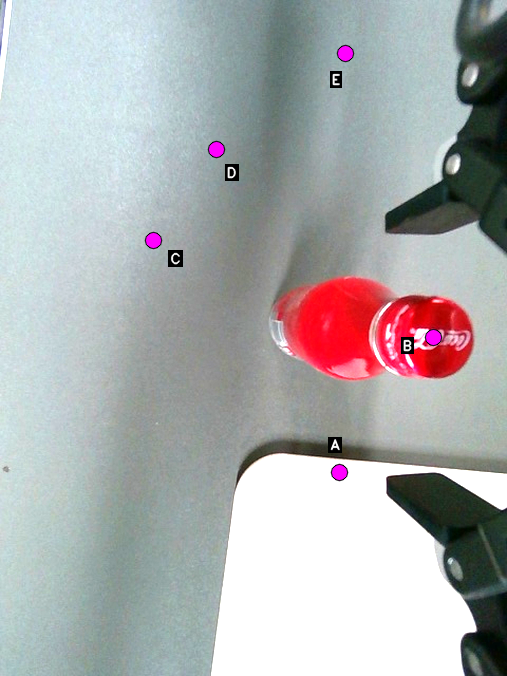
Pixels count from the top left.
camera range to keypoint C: 0.29 m
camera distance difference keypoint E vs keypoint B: 0.18 m
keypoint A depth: 0.31 m
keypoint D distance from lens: 0.30 m
